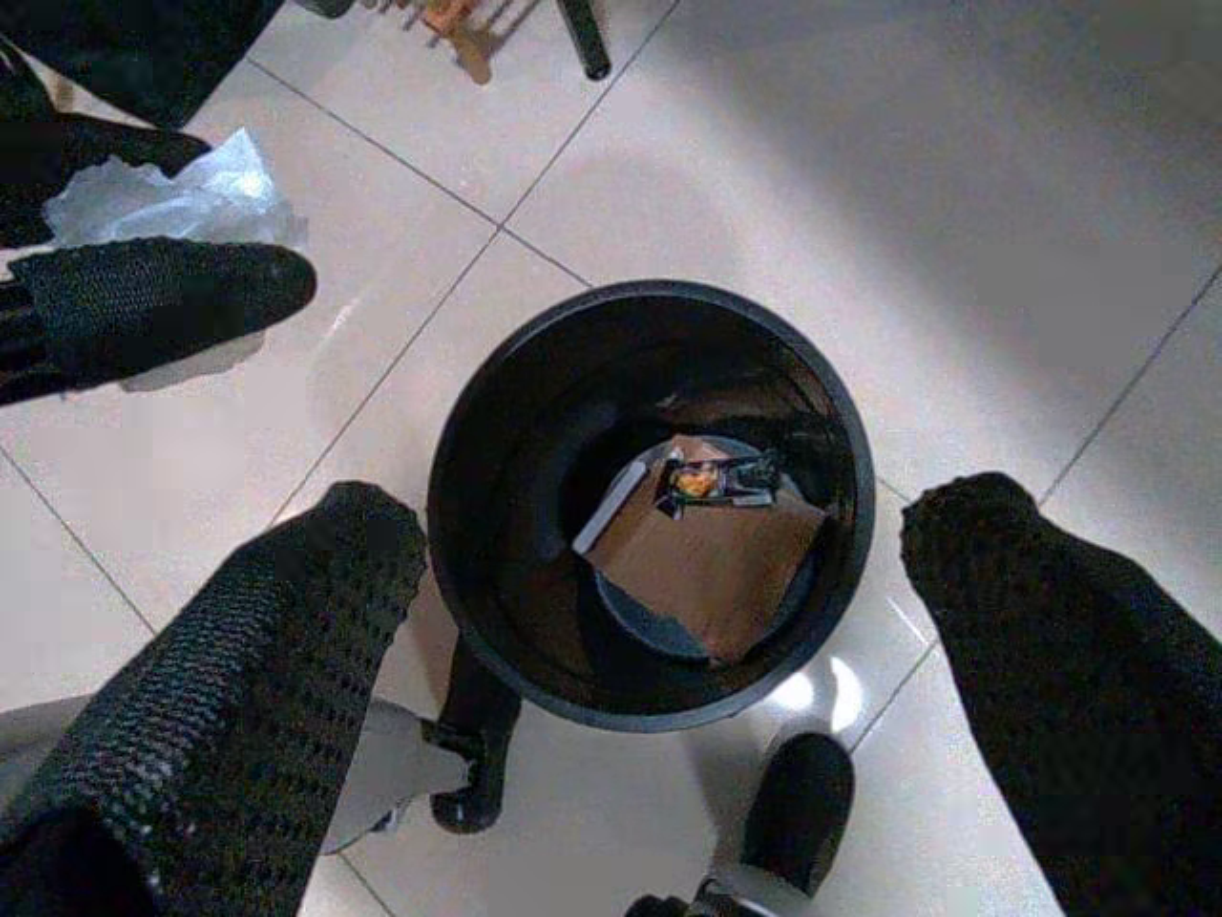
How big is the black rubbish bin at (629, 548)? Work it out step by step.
True size ≈ 24.9 cm
Edge pixels: (550, 708), (752, 305)
Size in the image = √((752 − 550)² + (708 − 305)²) = 451 px
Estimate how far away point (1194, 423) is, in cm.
57.1
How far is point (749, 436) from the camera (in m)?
0.61
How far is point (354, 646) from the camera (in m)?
0.08
